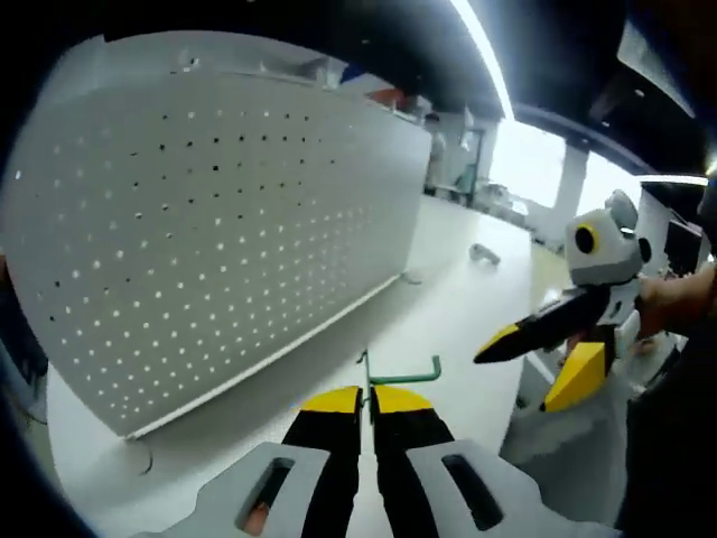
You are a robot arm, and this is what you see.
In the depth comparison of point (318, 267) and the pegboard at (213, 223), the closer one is the pegboard at (213, 223).
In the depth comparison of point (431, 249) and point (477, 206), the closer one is point (431, 249).
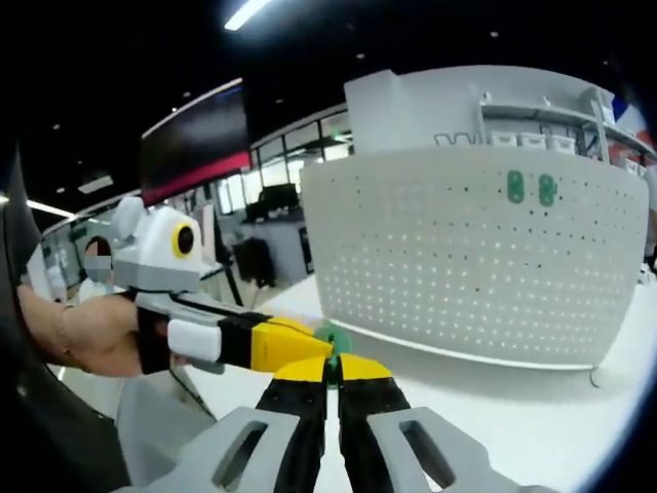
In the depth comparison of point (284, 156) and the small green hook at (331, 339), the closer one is the small green hook at (331, 339).
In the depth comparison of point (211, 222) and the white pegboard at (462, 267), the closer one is the white pegboard at (462, 267).
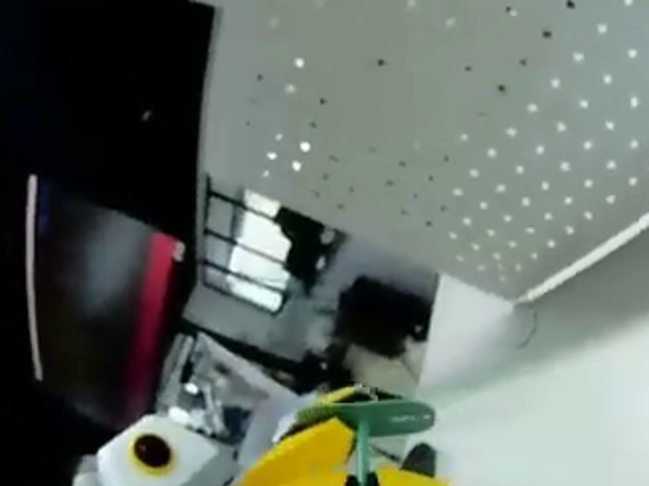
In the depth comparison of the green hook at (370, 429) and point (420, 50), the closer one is the green hook at (370, 429).
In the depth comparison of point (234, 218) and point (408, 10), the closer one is point (408, 10).
